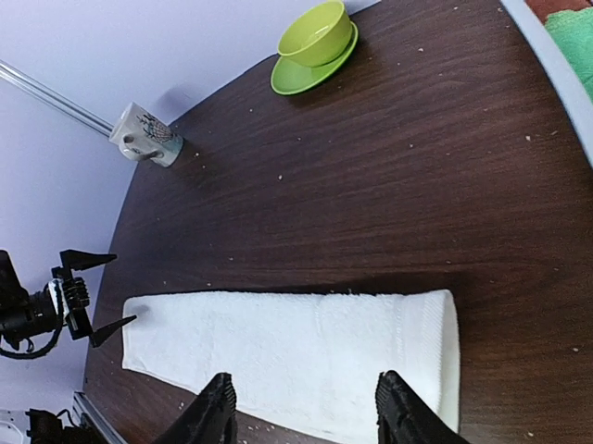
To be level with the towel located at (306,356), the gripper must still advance twelve centimetres.
